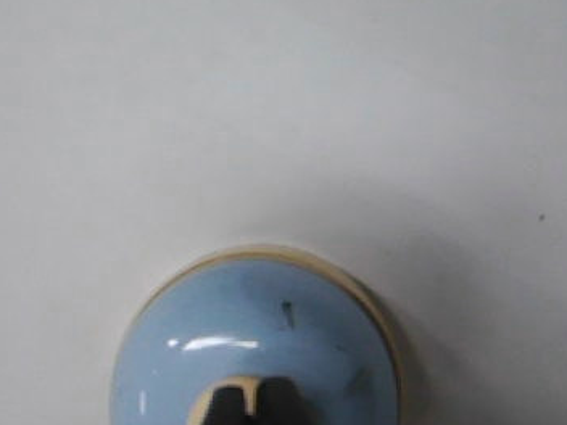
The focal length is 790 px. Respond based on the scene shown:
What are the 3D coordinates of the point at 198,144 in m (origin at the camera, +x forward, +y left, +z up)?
(0.185, 0.020, 0.016)

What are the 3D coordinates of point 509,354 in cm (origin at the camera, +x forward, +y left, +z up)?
(18.1, -5.1, -3.2)

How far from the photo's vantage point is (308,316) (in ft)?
0.495

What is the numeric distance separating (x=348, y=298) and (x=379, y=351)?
1.2 centimetres

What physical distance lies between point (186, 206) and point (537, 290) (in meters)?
0.082

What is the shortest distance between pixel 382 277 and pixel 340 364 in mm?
37

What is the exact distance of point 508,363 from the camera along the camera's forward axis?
0.181m

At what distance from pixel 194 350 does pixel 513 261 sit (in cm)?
7.8

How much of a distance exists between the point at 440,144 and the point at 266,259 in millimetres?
50

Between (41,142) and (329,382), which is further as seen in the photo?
(41,142)

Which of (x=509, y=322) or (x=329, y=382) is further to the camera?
(x=509, y=322)

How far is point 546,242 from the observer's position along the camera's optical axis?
18.1cm

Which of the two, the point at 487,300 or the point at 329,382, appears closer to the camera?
the point at 329,382

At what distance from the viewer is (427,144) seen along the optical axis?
183mm

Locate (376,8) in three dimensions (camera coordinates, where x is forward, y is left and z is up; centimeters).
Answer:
(18.4, -2.1, 4.7)

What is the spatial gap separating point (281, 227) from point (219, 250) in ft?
0.050

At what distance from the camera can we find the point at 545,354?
180 millimetres

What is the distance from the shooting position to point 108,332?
7.27 inches

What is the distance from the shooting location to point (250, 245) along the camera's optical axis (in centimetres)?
18.3

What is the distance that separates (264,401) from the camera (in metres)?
0.106

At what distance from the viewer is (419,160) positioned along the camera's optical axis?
183mm
